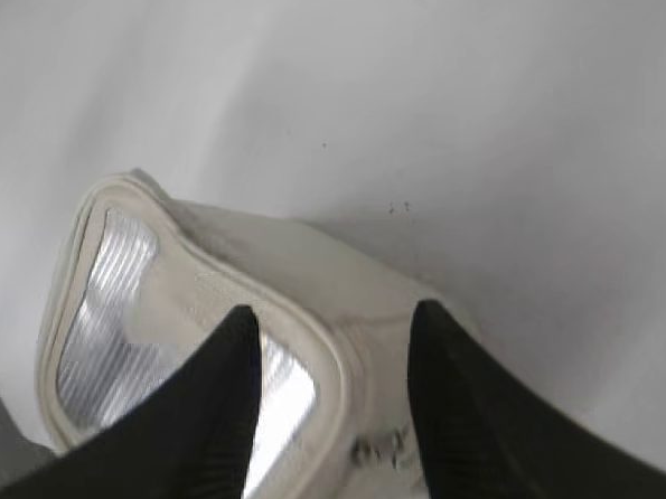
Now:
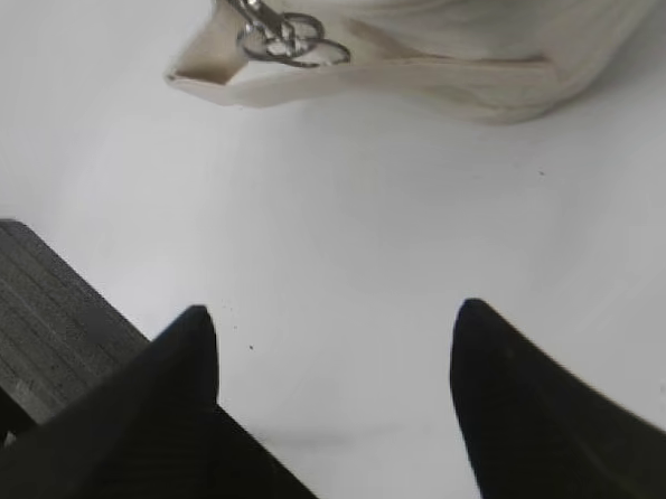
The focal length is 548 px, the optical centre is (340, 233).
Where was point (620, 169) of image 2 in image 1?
out of view
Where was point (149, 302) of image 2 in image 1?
out of view
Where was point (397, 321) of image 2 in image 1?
out of view
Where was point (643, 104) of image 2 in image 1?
out of view
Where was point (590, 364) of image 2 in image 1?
out of view
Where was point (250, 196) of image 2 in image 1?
out of view
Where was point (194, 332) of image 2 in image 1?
on the gripper
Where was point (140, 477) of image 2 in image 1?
on the gripper
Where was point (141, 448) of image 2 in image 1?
on the gripper
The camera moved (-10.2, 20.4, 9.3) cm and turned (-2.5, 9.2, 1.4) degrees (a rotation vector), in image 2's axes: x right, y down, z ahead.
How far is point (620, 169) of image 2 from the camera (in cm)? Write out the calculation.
Same point in image 1: out of view, so can't triangulate
Depth: about 18.3 cm
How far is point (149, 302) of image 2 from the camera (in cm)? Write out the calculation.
Same point in image 1: out of view, so can't triangulate
Depth: about 26.8 cm
